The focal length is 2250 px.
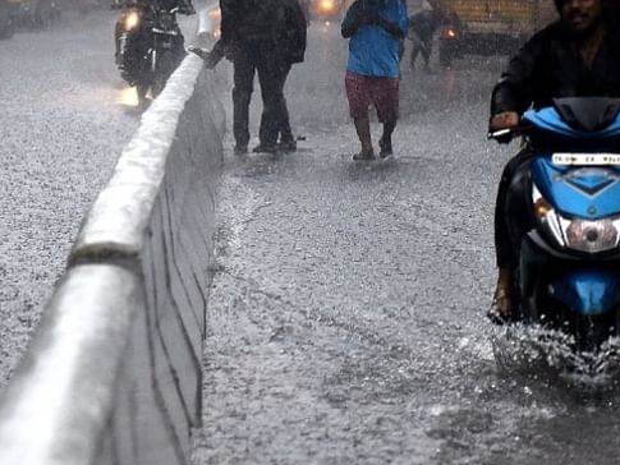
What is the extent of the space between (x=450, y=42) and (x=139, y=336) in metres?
33.4

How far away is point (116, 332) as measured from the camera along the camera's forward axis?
4.13 meters

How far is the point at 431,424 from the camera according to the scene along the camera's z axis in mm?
6843

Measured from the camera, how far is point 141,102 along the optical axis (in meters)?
23.9

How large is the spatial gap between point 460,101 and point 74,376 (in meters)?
23.3

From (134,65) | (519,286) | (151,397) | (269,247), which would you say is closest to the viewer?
(151,397)

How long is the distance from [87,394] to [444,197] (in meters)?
10.8

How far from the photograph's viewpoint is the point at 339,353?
8245mm

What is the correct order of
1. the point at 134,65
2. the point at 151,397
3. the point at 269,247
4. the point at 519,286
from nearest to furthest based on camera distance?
the point at 151,397 → the point at 519,286 → the point at 269,247 → the point at 134,65

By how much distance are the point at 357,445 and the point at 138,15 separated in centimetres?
1766

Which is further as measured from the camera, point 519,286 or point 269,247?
point 269,247

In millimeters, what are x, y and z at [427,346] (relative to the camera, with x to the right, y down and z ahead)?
(432, 422, 8372)

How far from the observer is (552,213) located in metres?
7.44

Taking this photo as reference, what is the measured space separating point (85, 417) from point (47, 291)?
21.3 ft

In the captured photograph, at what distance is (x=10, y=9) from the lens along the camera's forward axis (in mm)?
55741

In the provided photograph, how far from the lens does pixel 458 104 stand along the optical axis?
2609cm

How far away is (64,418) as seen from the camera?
10.6 feet

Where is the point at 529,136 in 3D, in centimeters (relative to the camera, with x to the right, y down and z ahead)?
(74, -33, 769)

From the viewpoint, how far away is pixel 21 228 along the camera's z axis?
1218 centimetres

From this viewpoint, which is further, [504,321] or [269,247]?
[269,247]

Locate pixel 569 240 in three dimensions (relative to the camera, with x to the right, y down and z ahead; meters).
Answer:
(0.84, 0.03, 7.39)

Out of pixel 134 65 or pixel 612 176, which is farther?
pixel 134 65

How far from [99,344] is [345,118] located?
1891 centimetres
